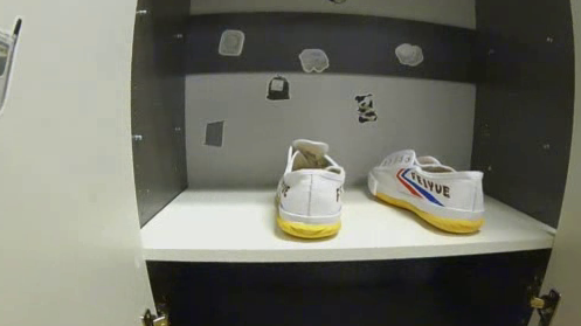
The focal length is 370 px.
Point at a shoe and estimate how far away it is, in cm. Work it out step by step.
Position in the image: (308, 194)
Edge pixels: (278, 185), (342, 193)
Apparent size = sqrt((342 - 278)^2 + (193 - 185)^2) = 64 px
True size: about 6.7 cm
Depth = focal length * true size / apparent size = 370 * 6.7 / 64 = 38.7 cm
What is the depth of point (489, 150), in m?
0.557
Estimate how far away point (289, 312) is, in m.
0.546
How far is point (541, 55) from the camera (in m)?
0.379
